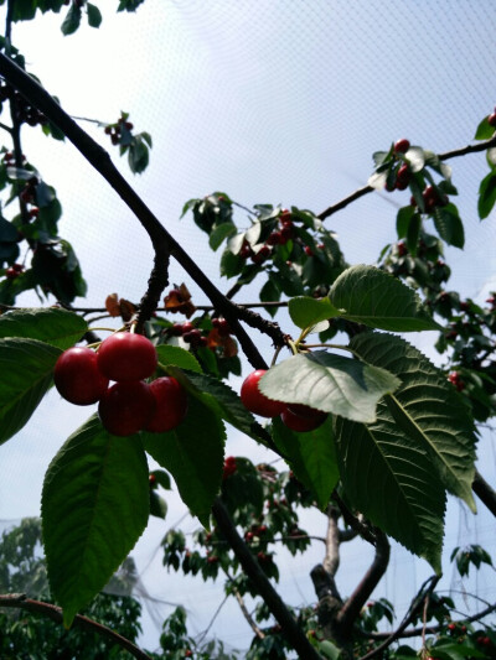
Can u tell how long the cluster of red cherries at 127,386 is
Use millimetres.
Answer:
54 mm.
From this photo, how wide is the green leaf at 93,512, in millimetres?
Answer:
I'd put it at 42 mm.
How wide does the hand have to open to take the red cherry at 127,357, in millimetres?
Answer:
Roughly 23 mm.
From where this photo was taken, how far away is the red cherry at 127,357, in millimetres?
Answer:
Close to 305 mm.
